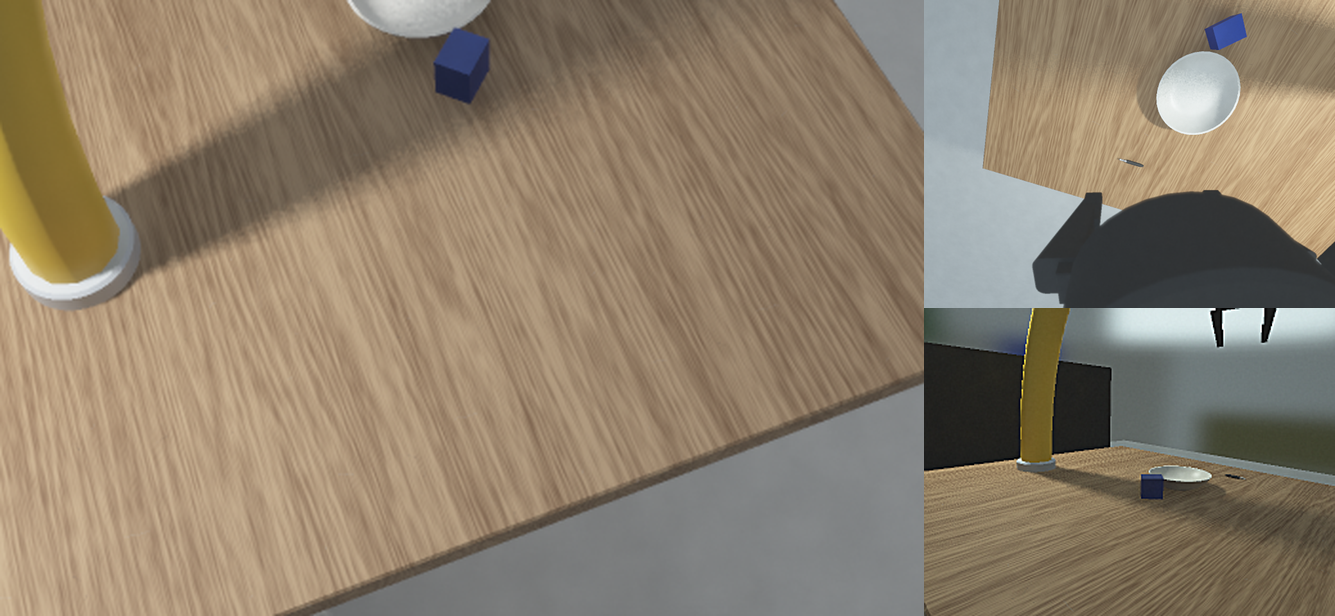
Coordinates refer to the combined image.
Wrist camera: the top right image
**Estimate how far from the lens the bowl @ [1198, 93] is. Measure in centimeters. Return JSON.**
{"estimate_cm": 37.6}

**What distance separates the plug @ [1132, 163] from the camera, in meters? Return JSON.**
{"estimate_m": 0.427}

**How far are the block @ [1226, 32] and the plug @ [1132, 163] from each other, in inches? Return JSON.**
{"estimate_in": 9.7}

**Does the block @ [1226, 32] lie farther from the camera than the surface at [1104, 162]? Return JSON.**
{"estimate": false}

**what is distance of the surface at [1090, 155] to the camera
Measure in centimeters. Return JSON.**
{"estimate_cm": 42.7}

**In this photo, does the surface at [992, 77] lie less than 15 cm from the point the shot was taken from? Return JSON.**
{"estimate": false}

